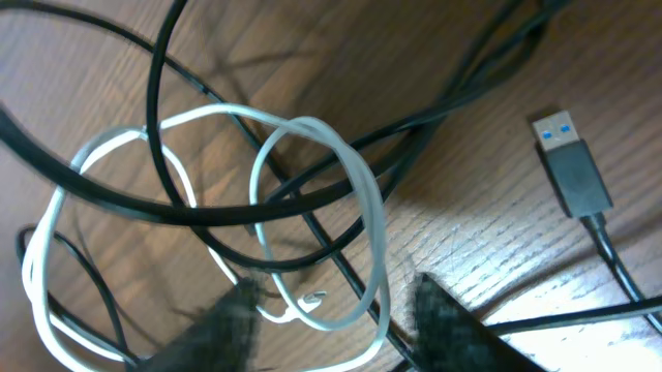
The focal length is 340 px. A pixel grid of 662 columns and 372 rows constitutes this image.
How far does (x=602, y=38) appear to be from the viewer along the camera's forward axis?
122 millimetres

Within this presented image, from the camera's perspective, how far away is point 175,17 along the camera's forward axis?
18.7cm

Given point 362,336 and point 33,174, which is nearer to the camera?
point 362,336

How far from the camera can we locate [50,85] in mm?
240

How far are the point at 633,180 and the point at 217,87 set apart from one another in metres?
0.19

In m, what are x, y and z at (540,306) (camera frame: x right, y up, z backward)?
(0.088, -0.050, -0.138)

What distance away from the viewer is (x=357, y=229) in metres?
0.16

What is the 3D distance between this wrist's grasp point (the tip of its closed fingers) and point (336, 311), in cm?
8.4

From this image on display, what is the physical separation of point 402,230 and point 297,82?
0.293 ft

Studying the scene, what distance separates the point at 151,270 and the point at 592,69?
0.835 feet

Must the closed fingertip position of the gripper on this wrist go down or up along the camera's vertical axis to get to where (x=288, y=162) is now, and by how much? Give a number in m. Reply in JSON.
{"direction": "up", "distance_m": 0.046}

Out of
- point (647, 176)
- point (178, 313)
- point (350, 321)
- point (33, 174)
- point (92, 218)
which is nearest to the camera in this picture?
point (647, 176)

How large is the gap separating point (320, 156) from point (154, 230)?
0.12 metres

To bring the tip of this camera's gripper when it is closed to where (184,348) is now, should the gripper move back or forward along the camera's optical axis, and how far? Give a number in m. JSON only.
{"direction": "back", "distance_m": 0.031}

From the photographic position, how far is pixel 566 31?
0.12 metres

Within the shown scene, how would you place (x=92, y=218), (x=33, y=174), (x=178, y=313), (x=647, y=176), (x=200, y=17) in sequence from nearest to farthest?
1. (x=647, y=176)
2. (x=200, y=17)
3. (x=178, y=313)
4. (x=92, y=218)
5. (x=33, y=174)

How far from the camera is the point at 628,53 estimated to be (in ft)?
0.39

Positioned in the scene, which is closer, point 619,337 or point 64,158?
point 619,337

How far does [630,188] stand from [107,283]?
0.30 m

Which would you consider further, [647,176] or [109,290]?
[109,290]

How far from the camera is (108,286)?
23.7 cm

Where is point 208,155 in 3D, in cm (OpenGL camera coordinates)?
(-6.9, 1.7, -19.3)

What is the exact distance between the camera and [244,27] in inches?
6.94

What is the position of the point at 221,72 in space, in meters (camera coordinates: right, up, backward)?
(-0.058, 0.062, -0.184)

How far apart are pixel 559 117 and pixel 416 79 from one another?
0.06 m

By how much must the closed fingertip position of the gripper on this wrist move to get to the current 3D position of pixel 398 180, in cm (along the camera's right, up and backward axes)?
(3.2, 3.7, -5.7)

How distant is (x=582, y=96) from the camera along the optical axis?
0.12 metres
